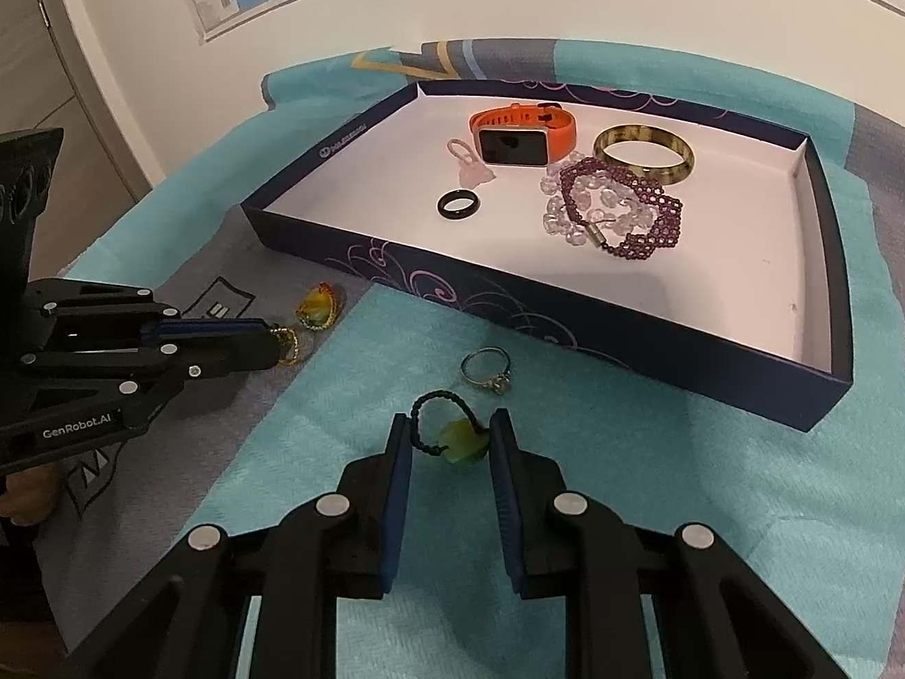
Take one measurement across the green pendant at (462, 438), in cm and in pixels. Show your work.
Physical span ≈ 1.3 cm
Edge pixels: (458, 419), (469, 462)
Apparent span = √((469 - 458)² + (462 - 419)²) = 44 px
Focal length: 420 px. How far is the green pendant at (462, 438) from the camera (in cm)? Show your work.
Distance from the camera = focal length · physical span / apparent span = 420 · 1.3 / 44 = 12.4 cm
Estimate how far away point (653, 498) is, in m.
0.109
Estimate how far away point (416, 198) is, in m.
0.236
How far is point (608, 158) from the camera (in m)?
0.210
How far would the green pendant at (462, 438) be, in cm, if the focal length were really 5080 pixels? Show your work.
Distance from the camera = focal length · physical span / apparent span = 5080 · 1.3 / 44 = 150.1 cm
